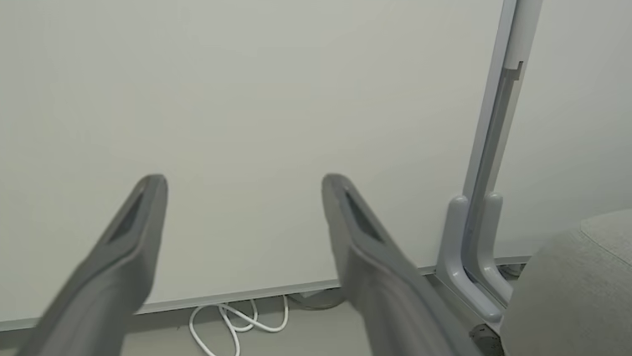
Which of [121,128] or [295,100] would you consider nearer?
[121,128]

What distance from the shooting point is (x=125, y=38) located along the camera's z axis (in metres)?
0.534

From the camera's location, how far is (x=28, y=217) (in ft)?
1.926

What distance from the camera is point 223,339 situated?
0.767 m

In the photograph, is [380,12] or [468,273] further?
[468,273]

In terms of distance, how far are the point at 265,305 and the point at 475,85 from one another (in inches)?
23.09

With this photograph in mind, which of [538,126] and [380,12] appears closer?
[380,12]

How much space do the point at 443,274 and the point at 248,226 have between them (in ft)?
1.432

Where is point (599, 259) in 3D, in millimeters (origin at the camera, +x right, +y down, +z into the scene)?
(337, 96, 537)

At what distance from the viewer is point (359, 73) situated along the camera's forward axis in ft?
2.214

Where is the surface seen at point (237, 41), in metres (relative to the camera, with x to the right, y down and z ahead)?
(-0.115, -0.203, 0.589)

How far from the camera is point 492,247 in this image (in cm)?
92.3

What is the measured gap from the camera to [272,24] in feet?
1.954

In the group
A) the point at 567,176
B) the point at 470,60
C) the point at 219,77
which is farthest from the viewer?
the point at 567,176

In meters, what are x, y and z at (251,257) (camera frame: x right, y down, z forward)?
(-0.119, 0.146, 0.754)

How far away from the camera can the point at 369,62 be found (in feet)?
2.209

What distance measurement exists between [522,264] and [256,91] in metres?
0.760

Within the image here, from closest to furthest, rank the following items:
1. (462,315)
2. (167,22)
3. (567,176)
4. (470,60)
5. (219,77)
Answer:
(167,22) < (219,77) < (470,60) < (462,315) < (567,176)

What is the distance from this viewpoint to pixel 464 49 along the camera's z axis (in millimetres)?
721

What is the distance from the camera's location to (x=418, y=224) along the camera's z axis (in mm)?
851

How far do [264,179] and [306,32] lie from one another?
0.820 ft

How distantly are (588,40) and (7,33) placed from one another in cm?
95.6

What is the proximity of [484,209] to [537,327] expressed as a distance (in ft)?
1.065
